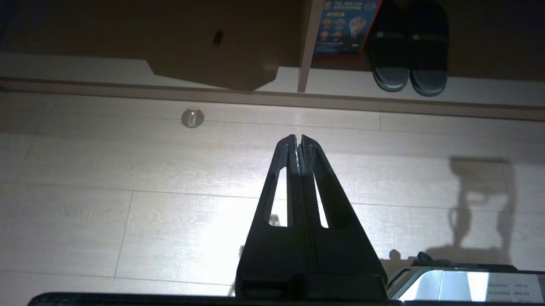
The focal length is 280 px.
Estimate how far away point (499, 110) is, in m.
0.699
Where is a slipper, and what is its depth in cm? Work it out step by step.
Location: (426, 15)
Edges: (408, 49), (448, 46)
Size in the image = sqrt((448 - 408)^2 + (49 - 46)^2) = 40 px
Actual size: about 10.2 cm
Depth = focal length * actual size / size in the image = 280 * 10.2 / 40 = 71.4 cm
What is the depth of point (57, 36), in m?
0.721
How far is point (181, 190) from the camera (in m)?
0.678
